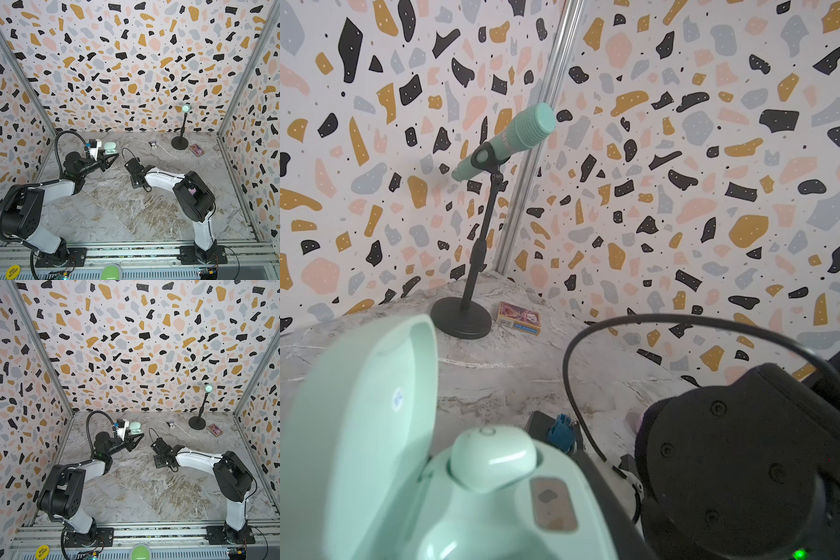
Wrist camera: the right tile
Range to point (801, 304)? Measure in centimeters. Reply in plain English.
The distance from the camera to point (801, 304) is 69.5 cm.

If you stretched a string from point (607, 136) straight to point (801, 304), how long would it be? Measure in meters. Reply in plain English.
Point (607, 136) and point (801, 304) are 0.497 m apart.

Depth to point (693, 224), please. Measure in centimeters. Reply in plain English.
The depth of point (693, 224) is 73.3 cm.

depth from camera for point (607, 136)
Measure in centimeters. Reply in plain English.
The z-distance from the camera to point (607, 136) is 75.7 cm.

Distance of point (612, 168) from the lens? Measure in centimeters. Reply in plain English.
In camera coordinates, point (612, 168) has a depth of 76.7 cm.

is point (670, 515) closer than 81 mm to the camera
no

